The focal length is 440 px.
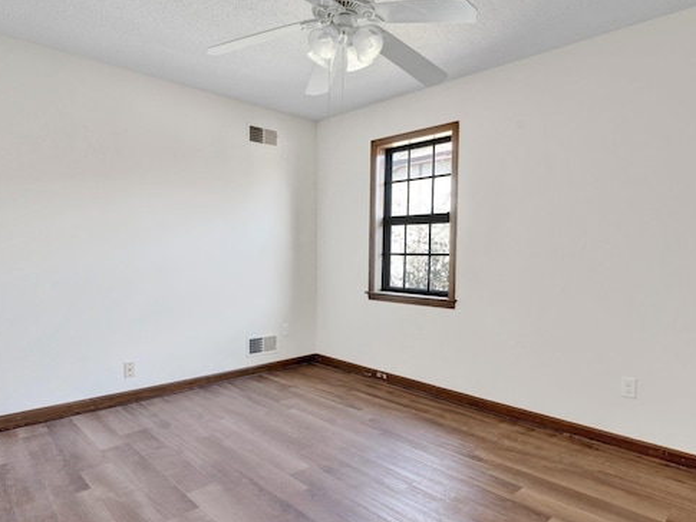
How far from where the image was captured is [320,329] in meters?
4.71

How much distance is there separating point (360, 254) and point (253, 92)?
1.73 metres

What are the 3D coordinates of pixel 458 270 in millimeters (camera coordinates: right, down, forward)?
(873, 76, 3457)

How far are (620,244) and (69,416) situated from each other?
12.6 ft

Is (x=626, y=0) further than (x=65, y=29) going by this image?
No

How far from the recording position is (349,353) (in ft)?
14.4

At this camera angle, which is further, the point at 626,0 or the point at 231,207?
the point at 231,207

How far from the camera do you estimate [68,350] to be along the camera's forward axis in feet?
10.4

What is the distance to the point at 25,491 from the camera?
2.17m

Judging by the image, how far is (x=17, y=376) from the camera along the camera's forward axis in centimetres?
296

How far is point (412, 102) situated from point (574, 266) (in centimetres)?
193

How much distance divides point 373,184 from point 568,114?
1761mm

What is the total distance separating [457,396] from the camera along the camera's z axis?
347 cm

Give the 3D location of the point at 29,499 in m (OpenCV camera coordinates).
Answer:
(-1.50, 1.13, 2.09)

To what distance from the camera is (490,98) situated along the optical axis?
3289mm

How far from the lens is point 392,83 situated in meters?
3.58

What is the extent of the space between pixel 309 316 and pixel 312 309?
0.27ft

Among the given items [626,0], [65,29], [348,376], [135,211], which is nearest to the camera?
[626,0]

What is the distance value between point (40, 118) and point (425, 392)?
349 centimetres

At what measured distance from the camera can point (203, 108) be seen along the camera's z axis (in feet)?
12.6

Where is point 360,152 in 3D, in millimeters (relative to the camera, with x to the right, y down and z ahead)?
(129, -1040, 4272)

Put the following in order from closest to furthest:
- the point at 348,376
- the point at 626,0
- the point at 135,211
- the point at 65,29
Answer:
1. the point at 626,0
2. the point at 65,29
3. the point at 135,211
4. the point at 348,376

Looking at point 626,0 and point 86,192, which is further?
point 86,192
